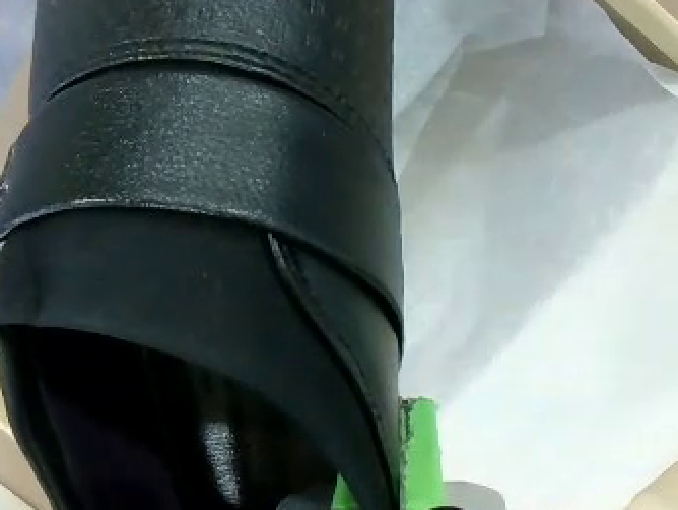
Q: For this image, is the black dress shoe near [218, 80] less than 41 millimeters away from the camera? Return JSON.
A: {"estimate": false}
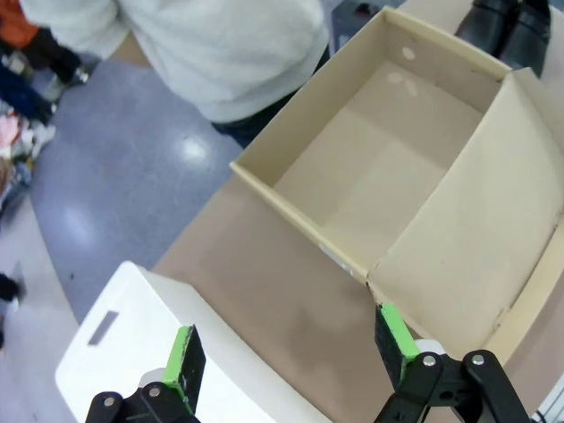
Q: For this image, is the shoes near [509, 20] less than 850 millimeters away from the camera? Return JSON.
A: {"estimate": true}
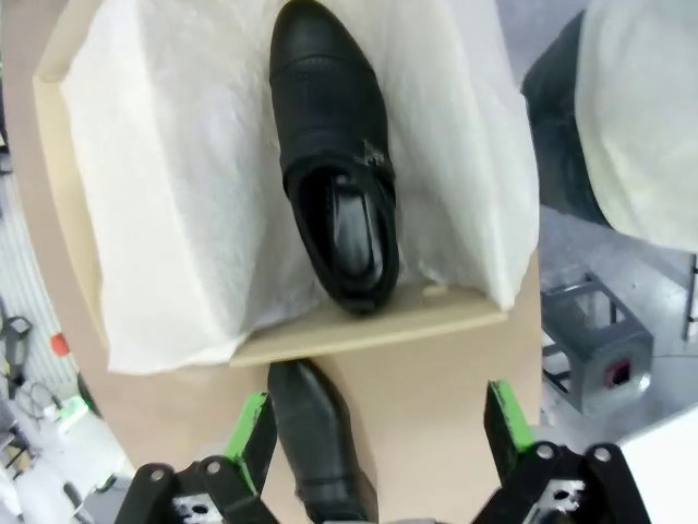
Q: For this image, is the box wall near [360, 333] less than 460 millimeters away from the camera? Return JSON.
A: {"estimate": true}
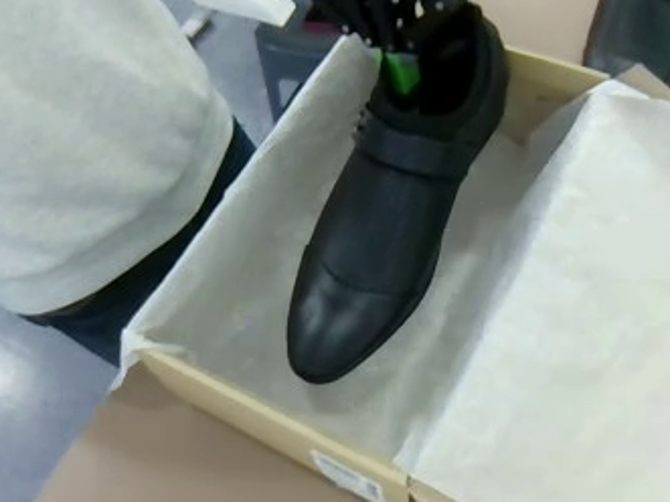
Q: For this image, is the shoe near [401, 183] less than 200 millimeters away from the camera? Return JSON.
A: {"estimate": false}
